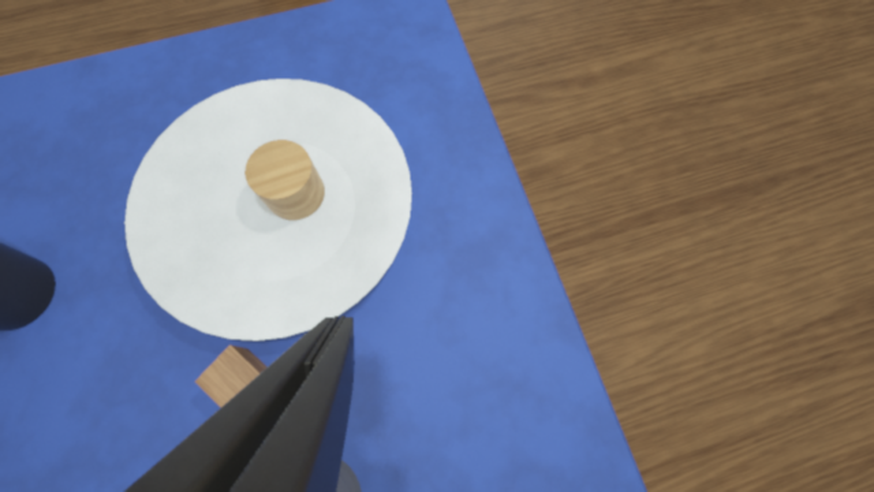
[INFO] claw tip to the block distance: 0.124 m.
[INFO] the plate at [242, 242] ahead of fingertips along the tool axis: 0.136 m.
[INFO] axial distance tip to the cylinder: 0.120 m.
